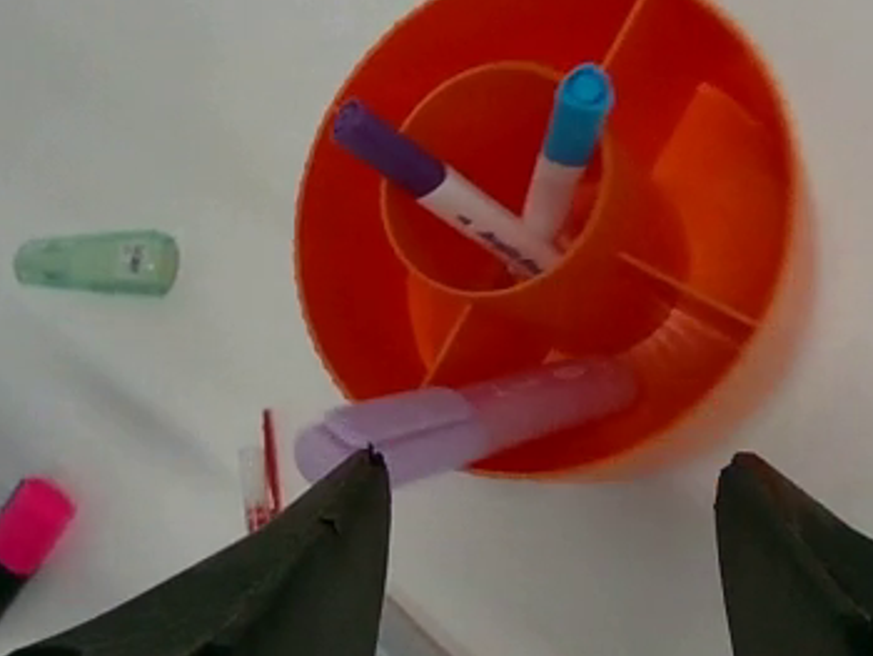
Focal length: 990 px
If something is placed just left of the red cap at (41, 507) in the picture, is it on the side of the red cap at (41, 507) that faces the blue cap at (584, 101)? Answer: no
If this shot were displayed unmirrored, unlike a selfie preview, is the red cap at (41, 507) on the right or left of the blue cap at (584, 101)? Answer: left
